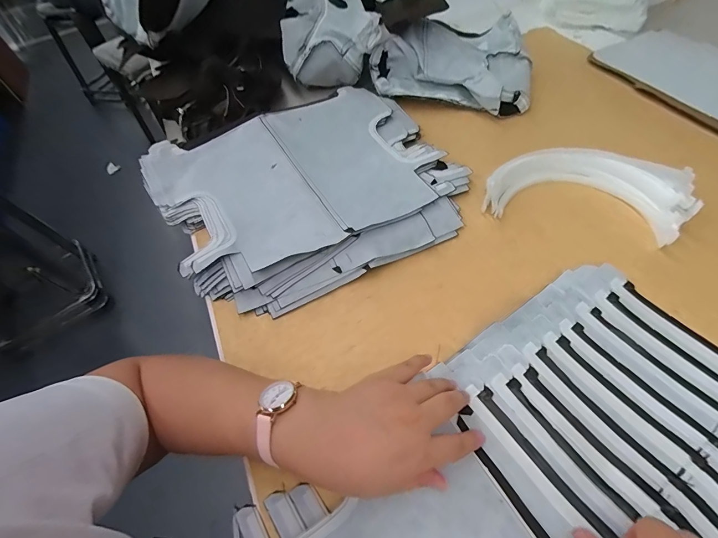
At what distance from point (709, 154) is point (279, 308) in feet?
2.006

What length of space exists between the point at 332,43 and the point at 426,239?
382 millimetres

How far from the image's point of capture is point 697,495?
0.888ft

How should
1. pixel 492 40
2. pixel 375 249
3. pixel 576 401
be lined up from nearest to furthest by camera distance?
pixel 576 401 < pixel 375 249 < pixel 492 40

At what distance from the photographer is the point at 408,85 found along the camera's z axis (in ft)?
1.977

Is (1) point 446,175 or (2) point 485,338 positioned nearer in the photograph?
(2) point 485,338

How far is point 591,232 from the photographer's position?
1.418 ft

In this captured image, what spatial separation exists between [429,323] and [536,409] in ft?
0.417

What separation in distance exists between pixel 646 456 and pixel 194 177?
0.598 m

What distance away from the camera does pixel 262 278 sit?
0.409m

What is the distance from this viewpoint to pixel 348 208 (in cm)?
45.7

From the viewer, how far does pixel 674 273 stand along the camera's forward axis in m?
0.388

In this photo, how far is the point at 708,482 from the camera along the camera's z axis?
0.902 feet

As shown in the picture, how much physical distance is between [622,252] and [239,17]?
0.743m

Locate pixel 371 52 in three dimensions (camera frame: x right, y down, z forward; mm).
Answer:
(20, -354, 576)

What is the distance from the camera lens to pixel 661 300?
376 mm

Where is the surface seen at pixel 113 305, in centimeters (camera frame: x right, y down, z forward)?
(-96.4, 14.3, 138.6)

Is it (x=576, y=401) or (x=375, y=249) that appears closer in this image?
(x=576, y=401)

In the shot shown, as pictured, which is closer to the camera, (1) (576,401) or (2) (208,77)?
(1) (576,401)

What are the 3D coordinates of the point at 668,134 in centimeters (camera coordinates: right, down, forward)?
(45.2, -19.7, 51.4)

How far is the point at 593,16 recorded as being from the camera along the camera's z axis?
692 mm

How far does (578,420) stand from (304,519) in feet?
0.825

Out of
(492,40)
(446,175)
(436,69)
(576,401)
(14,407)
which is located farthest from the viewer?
(492,40)
